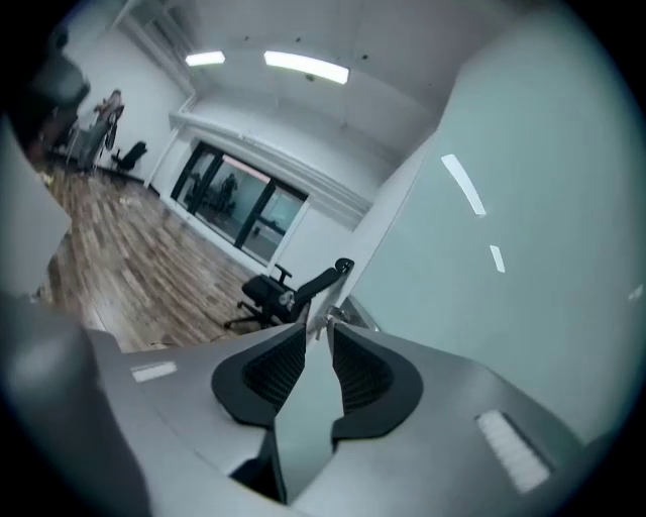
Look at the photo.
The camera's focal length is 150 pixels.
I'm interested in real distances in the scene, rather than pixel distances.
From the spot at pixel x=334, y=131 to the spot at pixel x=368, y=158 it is 2.4ft.
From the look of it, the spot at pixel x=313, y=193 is 7.9ft from the camera.
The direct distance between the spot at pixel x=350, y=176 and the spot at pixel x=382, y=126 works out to 3.1ft.
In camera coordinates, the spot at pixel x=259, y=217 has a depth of 8.7ft.
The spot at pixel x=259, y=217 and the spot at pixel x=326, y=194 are 4.2ft apart.
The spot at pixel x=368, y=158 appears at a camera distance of 7.2ft.
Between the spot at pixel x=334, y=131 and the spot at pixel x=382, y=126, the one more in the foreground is the spot at pixel x=382, y=126.
